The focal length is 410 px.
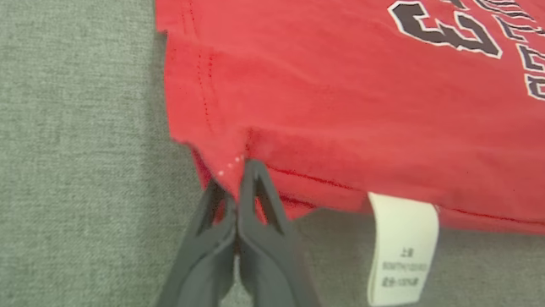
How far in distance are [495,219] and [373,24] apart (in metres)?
0.134

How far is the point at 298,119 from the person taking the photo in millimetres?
188

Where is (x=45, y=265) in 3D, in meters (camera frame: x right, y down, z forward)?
(-0.070, 0.035, 0.120)

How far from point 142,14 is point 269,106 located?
7.5 cm

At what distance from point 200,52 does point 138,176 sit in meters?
0.073

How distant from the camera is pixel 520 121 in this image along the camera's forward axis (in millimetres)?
252

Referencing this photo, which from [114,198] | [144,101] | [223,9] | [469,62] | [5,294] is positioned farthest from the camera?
[469,62]

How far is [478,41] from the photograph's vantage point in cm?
29.8

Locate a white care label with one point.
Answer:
(403, 247)

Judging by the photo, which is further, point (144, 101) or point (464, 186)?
point (464, 186)

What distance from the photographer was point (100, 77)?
0.533ft

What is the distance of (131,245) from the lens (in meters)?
0.132

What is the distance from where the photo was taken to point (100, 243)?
0.129m

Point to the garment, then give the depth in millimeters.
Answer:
(367, 67), 233 millimeters

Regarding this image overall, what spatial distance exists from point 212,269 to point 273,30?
0.562 feet

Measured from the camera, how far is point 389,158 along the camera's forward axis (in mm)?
180

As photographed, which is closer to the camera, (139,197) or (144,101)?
(139,197)

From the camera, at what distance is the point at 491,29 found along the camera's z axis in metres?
0.320

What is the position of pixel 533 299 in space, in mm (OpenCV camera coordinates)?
(114, 64, 186)
